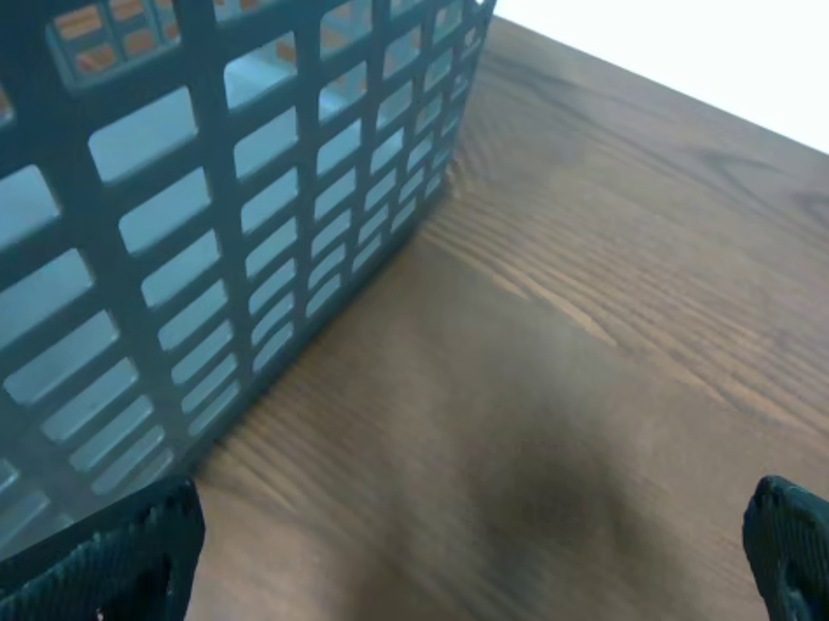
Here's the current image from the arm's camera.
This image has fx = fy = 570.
* **the basket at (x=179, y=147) approach depth from the fingertips:** 6.4 centimetres.
* **claw alignment to the basket:** Left: 6.7 centimetres, up: 4.8 centimetres.
